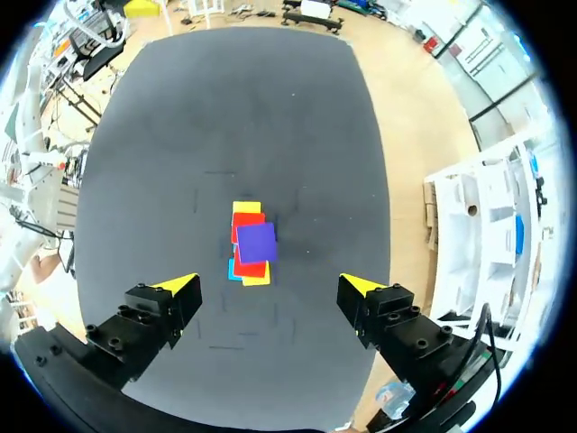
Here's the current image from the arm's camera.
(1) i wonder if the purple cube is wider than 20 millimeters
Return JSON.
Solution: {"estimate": true}
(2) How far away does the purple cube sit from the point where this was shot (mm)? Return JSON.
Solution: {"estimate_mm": 183}
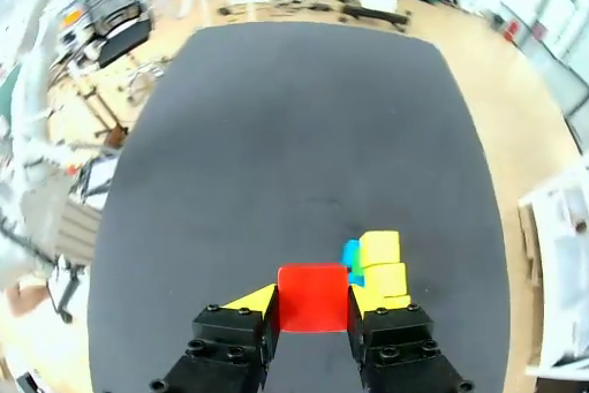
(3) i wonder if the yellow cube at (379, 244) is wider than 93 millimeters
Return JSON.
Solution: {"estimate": false}
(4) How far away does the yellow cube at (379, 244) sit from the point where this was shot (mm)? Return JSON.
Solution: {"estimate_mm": 217}
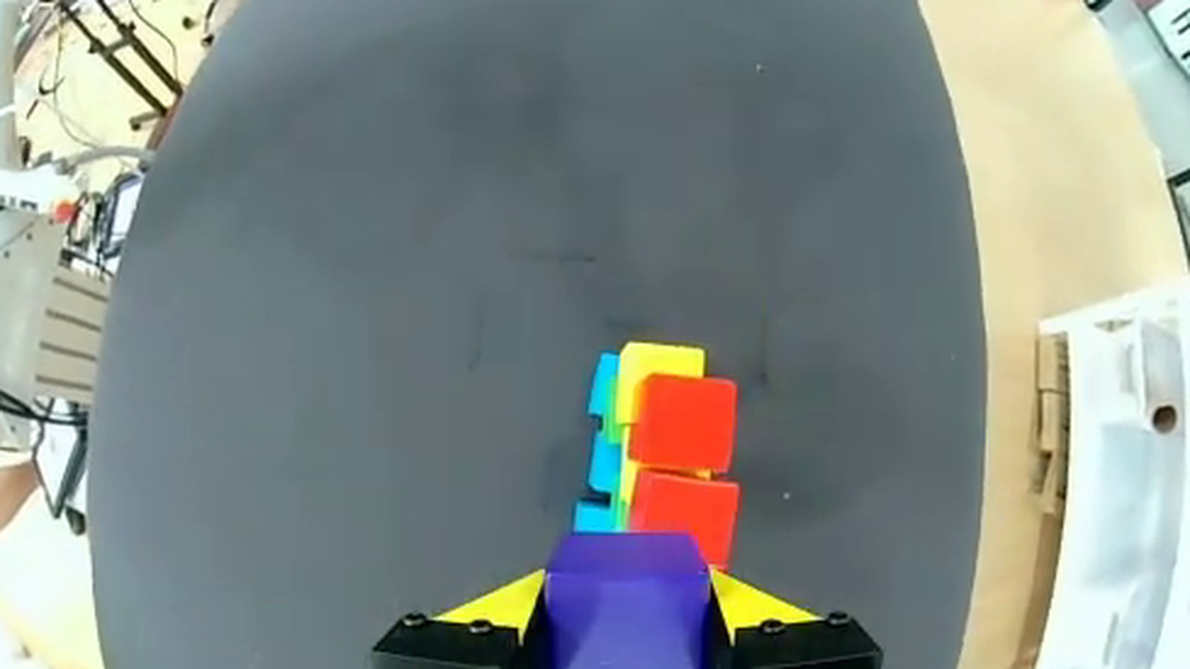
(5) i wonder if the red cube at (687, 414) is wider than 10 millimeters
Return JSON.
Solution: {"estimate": true}
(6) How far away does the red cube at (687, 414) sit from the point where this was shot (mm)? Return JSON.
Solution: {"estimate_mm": 165}
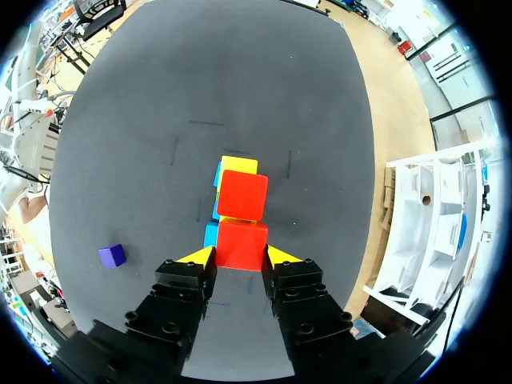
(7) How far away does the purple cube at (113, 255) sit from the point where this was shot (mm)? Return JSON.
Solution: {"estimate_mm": 173}
